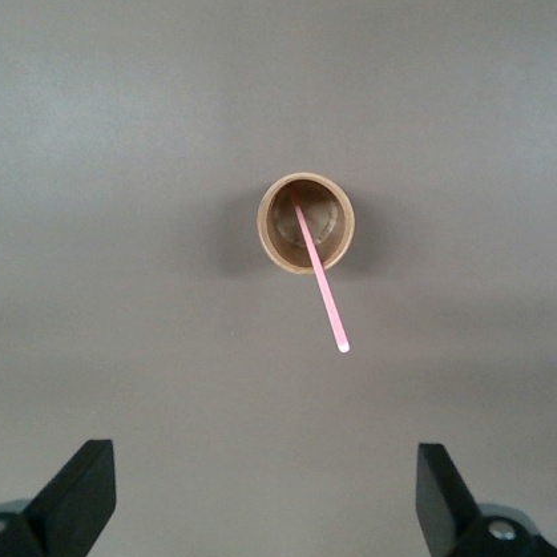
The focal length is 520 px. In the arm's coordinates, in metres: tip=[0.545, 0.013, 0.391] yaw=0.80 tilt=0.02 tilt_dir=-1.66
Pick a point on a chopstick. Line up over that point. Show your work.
Chopstick: at (323, 286)
Where the gripper would land: (297, 275)
Error right in the image ≈ 0.024 m
Error up in the image ≈ 0.015 m (as if seen from straight overhead; perspective puts the point's pixel below the landing spot)
Image right, in the arm's axes = (cos(yaw), sin(yaw)) = (cos(0.80), sin(0.80)) = (0.697, 0.717)
Image up, in the arm's axes = (-sin(yaw), cos(yaw)) = (-0.717, 0.697)
Move = error right × image right + error up × image up = 0.024 × (0.697, 0.717) + 0.015 × (-0.717, 0.697) = (0.006, 0.028) m
New position = tip + move = (0.545, 0.013) + (0.006, 0.028) = (0.551, 0.041) m
Distance to move = √(0.006² + 0.028²) = 0.029 m
Already lined up (within 0.02 m)? 0.029 ≥ 0.02, so no
